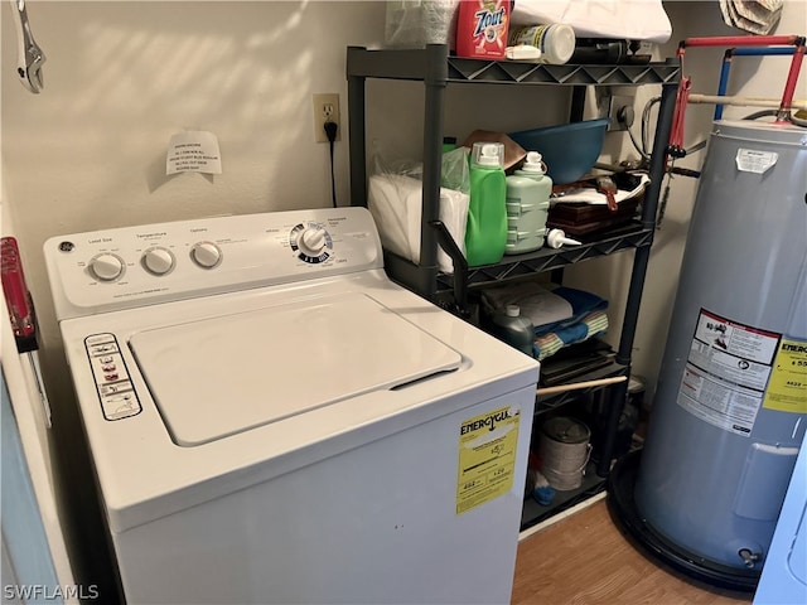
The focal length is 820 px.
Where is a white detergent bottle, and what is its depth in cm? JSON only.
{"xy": [527, 206], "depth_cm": 183.0}
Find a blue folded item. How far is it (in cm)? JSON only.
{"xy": [578, 309], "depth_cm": 218.4}
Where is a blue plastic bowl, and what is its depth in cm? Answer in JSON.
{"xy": [565, 148], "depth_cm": 194.9}
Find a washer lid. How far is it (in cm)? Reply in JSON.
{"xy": [280, 363], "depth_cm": 144.9}
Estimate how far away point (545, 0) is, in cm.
175.0
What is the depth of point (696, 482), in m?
2.088
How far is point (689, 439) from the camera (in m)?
2.082
